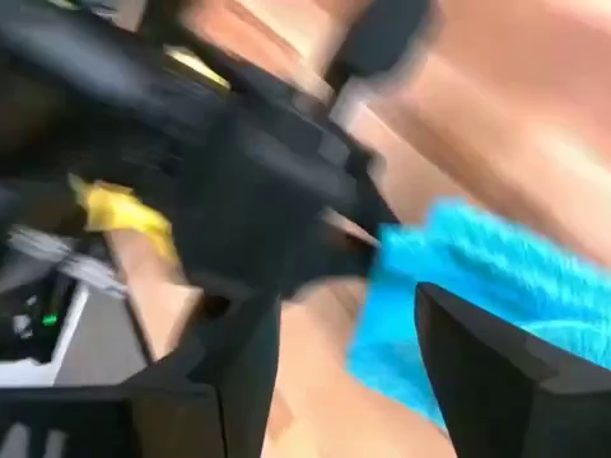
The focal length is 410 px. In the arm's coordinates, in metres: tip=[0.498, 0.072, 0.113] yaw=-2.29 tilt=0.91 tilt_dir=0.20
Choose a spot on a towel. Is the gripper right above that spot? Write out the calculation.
Towel: at (509, 305)
Where the gripper would land: (501, 296)
Error right in the image ≈ 0.003 m
Error up in the image ≈ -0.004 m
Image right, in the arm's axes = (cos(yaw), sin(yaw)) = (cos(-2.29), sin(-2.29)) = (-0.659, -0.752)
Image up, in the arm's axes = (-sin(yaw), cos(yaw)) = (0.752, -0.659)
Move = error right × image right + error up × image up = 0.003 × (-0.659, -0.752) + (-0.004) × (0.752, -0.659) = (-0.005, 0.000) m
Goal = tip + move = (0.498, 0.072) + (-0.005, 0.000) = (0.493, 0.072) m
Distance to move = √((-0.005)² + 0.000²) = 0.005 m
Lined up (within 0.02 m)? 0.005 < 0.02, so yes
